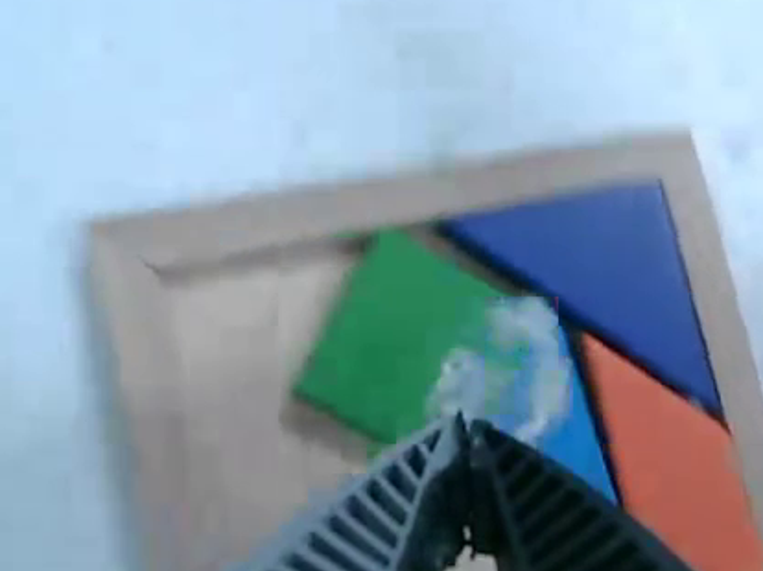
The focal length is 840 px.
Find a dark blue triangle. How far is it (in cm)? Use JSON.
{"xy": [598, 269], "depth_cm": 15.6}
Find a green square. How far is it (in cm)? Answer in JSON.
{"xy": [395, 337], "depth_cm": 14.7}
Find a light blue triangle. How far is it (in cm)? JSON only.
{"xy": [570, 417], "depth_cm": 15.1}
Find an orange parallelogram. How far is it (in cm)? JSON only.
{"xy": [684, 500], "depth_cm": 15.3}
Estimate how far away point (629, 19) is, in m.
0.167
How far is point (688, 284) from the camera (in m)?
0.161
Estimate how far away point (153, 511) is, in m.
0.139
